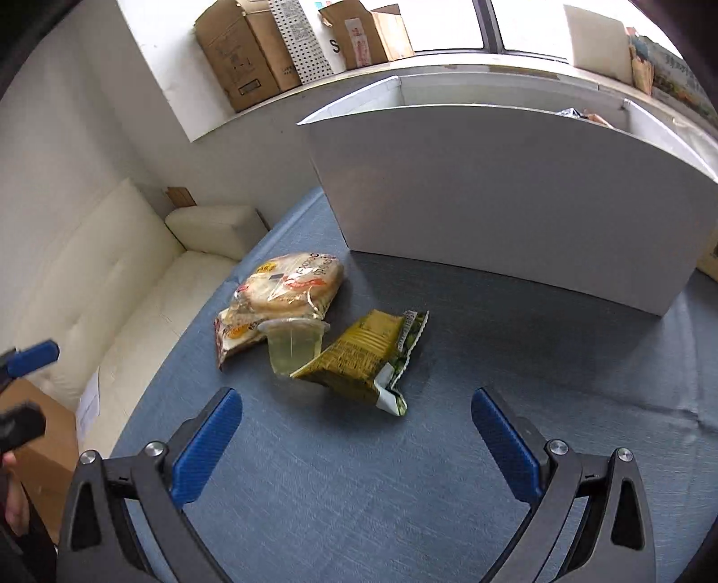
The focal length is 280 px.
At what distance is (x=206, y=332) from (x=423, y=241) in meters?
0.21

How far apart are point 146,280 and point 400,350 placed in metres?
1.19

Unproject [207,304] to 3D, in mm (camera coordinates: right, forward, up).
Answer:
(-154, 262, 6)

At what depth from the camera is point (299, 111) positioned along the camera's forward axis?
384 millimetres

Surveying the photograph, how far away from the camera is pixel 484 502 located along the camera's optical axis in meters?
0.10

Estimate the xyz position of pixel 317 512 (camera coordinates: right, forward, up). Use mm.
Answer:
(-20, 121, -111)

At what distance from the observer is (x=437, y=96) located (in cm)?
24.0

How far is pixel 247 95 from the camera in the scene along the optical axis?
0.58m

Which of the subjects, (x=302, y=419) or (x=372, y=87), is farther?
(x=372, y=87)

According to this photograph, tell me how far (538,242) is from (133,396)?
0.95 meters

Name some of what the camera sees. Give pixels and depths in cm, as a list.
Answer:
- blue tablecloth [359,493]: 12.3 cm
- white box [515,202]: 12.8 cm

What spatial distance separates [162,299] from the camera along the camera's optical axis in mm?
831

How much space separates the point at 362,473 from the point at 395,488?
0.02 m

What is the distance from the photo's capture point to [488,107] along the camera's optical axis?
9.3cm

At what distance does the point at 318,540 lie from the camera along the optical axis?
0.11m

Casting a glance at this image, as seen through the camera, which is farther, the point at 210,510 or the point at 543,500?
the point at 210,510

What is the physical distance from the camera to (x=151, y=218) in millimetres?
878

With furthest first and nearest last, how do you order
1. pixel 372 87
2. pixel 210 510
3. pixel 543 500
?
pixel 372 87 > pixel 210 510 > pixel 543 500
